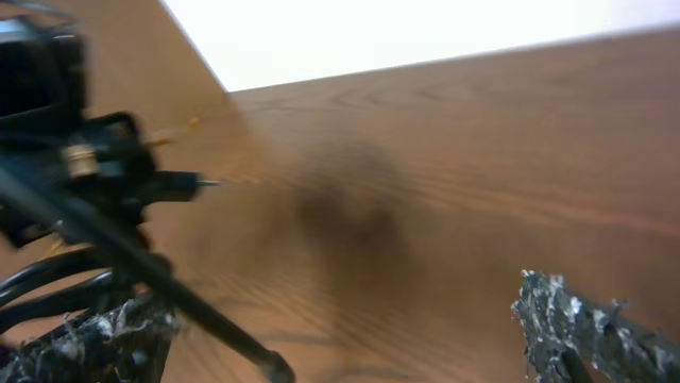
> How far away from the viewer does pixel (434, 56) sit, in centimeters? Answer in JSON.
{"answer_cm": 64.5}
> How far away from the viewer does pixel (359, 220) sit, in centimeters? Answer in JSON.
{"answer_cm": 43.6}
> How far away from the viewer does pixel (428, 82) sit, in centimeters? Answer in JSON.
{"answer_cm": 59.7}
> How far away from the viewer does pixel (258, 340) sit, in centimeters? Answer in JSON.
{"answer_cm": 37.5}
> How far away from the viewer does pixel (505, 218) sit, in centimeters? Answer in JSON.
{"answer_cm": 35.2}
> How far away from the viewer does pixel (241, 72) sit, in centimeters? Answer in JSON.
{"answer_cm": 98.4}
